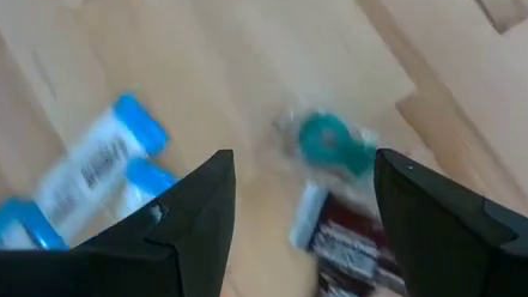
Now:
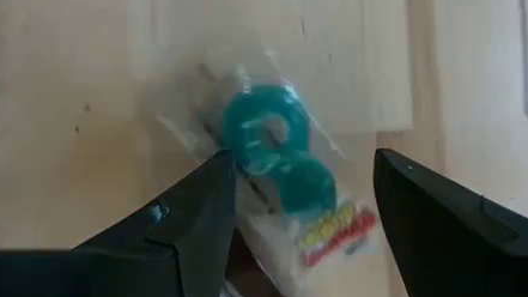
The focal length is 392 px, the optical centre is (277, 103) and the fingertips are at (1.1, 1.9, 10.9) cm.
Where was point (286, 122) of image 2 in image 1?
[332, 130]
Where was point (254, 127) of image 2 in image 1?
[316, 141]
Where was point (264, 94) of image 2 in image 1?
[310, 119]
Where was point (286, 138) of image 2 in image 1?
[336, 139]
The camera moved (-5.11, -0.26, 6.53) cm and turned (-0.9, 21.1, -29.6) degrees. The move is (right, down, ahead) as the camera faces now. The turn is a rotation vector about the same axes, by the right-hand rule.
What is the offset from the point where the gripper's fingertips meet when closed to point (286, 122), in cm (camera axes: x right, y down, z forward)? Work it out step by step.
Match in image 1: (332, 130)
Lens distortion: small
With the camera's turn undone = (332, 130) rotated by (0.9, -21.1, 29.6) degrees = (173, 111)
Shift in x = 173 - 286 = -113 px
Pixels from centre = 173 - 277 = -104 px
Depth = (focal length * move right - pixels from centre * move ahead) / shift = (392 * (-5.11) - (-104) * 6.53) / (-113) = (-2003.12 - (-679.12)) / (-113) = -1324 / (-113) = 11.7 cm
Right of the camera = (x - centre x) * depth / focal length = (286 - 277) * 11.7 / 392 = 0.3 cm
Down from the camera = (y - centre y) * depth / focal length = (122 - 103) * 11.7 / 392 = 0.6 cm
Offset = (right, down, depth) - fingertips = (0.3, 0.6, 11.7) - (1.1, 1.9, 10.9) = (-0.8, -1.3, 0.8) cm
Between the fingers? maybe
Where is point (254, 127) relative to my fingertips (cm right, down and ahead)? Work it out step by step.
Match in image 1: (316, 141)
Lens distortion: small
With the camera's turn undone = (316, 141) rotated by (0.9, -21.1, 29.6) degrees = (152, 113)
Shift in x = 152 - 254 = -102 px
Pixels from centre = 152 - 277 = -125 px
Depth = (focal length * move right - pixels from centre * move ahead) / shift = (392 * (-5.11) - (-125) * 6.53) / (-102) = (-2003.12 - (-816.25)) / (-102) = -1186.87 / (-102) = 11.6 cm
Right of the camera = (x - centre x) * depth / focal length = (254 - 277) * 11.6 / 392 = -0.7 cm
Down from the camera = (y - centre y) * depth / focal length = (127 - 103) * 11.6 / 392 = 0.7 cm
Offset = (right, down, depth) - fingertips = (-0.7, 0.7, 11.6) - (1.1, 1.9, 10.9) = (-1.8, -1.2, 0.7) cm
Between the fingers? maybe
